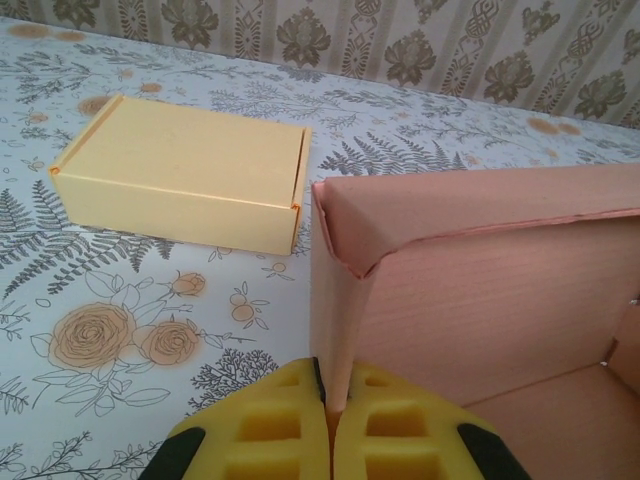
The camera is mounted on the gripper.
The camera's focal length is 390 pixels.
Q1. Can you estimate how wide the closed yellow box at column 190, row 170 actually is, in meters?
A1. 0.151 m.

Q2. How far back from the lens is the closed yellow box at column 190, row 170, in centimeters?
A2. 25.0 cm.

